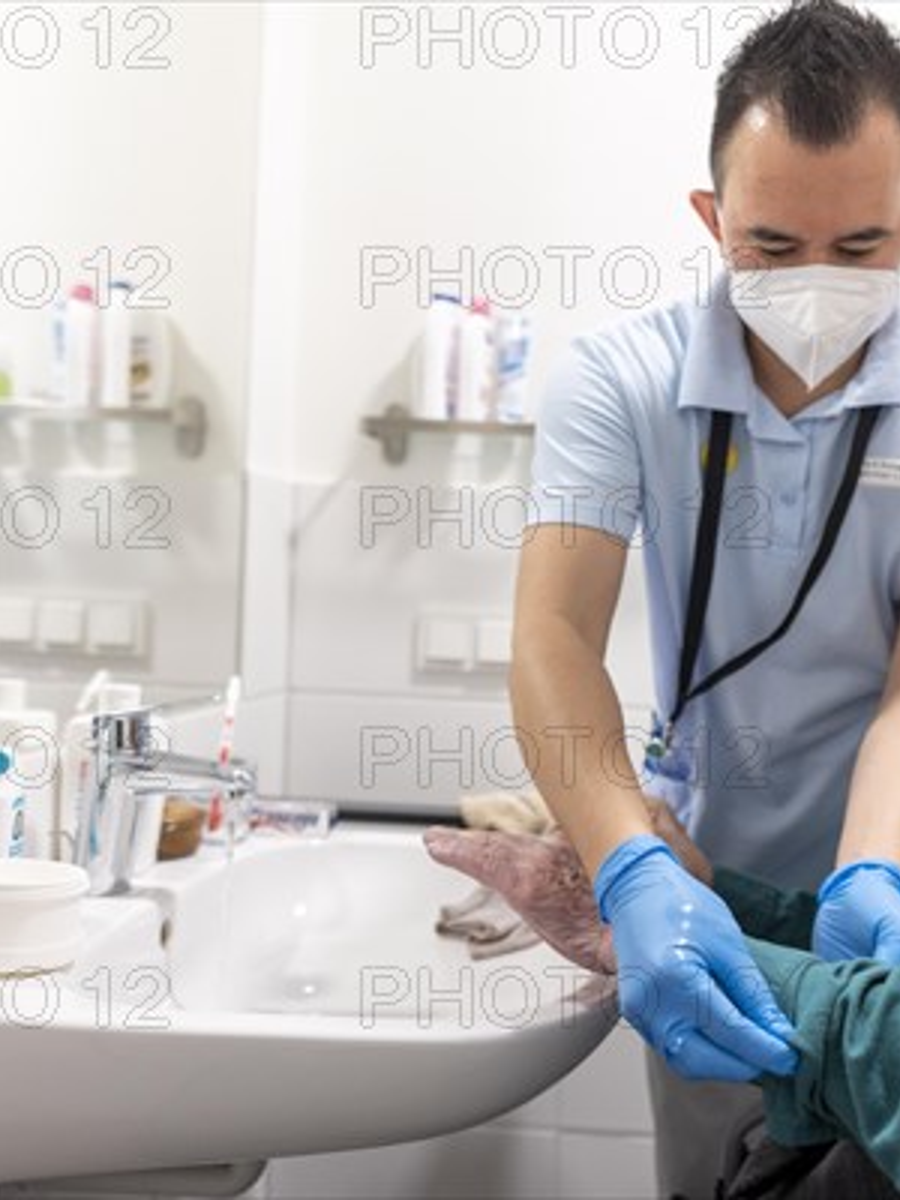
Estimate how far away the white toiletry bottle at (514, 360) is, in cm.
226.4
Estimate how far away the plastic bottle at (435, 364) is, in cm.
225.6
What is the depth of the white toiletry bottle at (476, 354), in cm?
226.6
